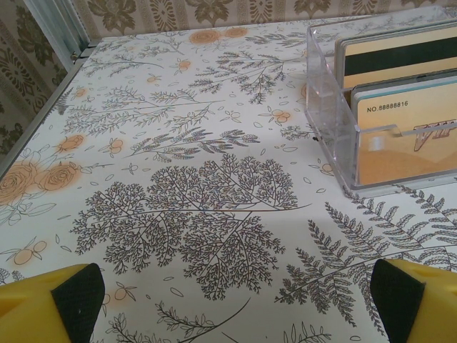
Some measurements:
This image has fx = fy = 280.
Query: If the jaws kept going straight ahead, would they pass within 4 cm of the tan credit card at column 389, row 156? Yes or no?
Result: no
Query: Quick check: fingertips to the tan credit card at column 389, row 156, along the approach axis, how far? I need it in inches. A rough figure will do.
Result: approximately 4 in
